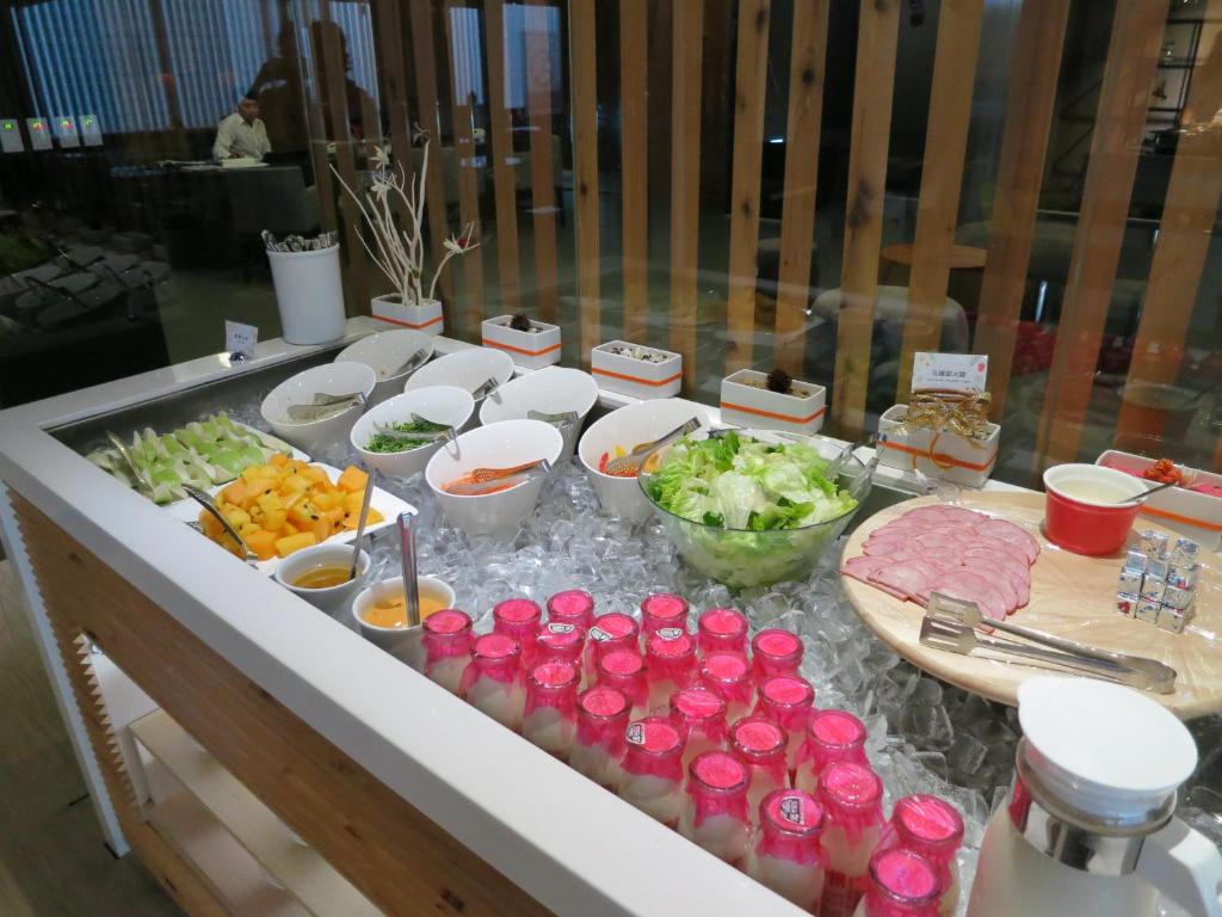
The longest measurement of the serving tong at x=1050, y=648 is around 0.8 feet.
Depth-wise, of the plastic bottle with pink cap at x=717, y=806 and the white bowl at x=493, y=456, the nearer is the plastic bottle with pink cap.
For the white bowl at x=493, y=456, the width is 0.6 feet.
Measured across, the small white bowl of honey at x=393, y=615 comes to 0.4 feet.
